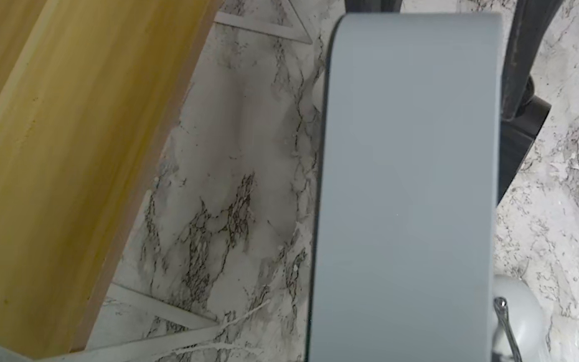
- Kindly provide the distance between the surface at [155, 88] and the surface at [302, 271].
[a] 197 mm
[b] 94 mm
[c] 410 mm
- a
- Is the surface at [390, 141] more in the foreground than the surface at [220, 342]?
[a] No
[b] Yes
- b
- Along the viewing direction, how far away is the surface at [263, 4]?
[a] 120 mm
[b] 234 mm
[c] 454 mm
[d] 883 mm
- c
